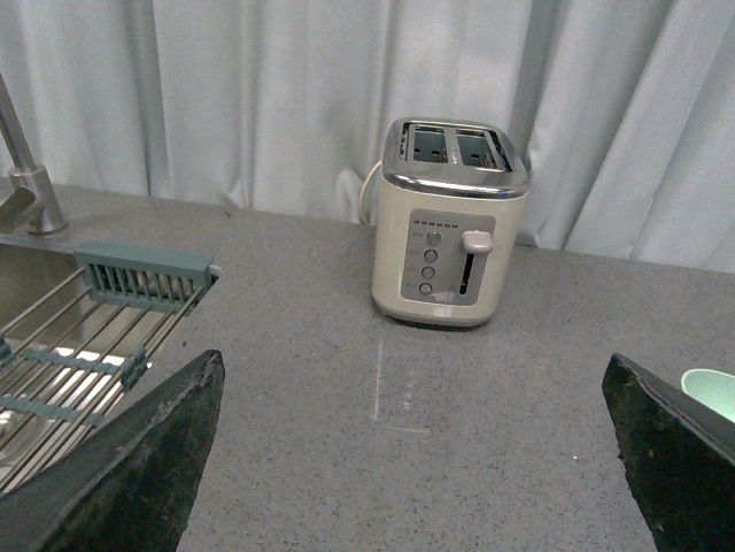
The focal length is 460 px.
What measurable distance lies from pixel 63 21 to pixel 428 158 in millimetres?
584

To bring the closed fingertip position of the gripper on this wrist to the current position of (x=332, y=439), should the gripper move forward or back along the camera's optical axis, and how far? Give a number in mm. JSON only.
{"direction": "forward", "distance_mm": 303}

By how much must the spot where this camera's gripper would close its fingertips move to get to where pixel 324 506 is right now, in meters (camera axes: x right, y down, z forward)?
(-0.043, 0.155, 0.252)

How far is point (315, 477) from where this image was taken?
1.227ft

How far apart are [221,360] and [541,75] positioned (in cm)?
64.0

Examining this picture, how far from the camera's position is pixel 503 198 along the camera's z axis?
17.16 inches

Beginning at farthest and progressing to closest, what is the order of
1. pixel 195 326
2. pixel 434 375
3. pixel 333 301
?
pixel 333 301
pixel 195 326
pixel 434 375

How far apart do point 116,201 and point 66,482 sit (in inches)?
33.35

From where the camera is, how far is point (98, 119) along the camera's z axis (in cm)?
74.4

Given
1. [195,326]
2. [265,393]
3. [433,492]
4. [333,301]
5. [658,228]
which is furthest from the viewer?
[658,228]

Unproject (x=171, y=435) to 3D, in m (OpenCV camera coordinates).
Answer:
(-0.033, 0.026, 0.077)

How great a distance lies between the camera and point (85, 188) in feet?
2.731

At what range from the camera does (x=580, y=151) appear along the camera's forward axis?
637mm

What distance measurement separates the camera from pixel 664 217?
66.3 cm

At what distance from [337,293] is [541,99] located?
0.367 m

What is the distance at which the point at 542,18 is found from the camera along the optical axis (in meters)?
0.573

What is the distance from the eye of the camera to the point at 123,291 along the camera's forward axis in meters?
0.673

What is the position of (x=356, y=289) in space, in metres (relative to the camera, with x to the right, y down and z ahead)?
(-0.013, 0.008, 0.604)

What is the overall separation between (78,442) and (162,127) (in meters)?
0.518

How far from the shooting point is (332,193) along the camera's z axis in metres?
0.760

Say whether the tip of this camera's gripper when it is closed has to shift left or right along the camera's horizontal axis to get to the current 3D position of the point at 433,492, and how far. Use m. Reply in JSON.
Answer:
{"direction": "right", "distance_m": 0.044}

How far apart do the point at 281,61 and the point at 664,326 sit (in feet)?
2.060

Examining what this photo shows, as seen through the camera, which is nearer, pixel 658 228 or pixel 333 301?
pixel 333 301

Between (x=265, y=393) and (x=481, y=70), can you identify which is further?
(x=481, y=70)

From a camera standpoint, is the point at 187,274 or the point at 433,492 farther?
the point at 187,274

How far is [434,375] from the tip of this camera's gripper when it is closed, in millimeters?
390

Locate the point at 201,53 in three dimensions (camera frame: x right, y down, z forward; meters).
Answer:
(-0.238, -0.330, 0.656)
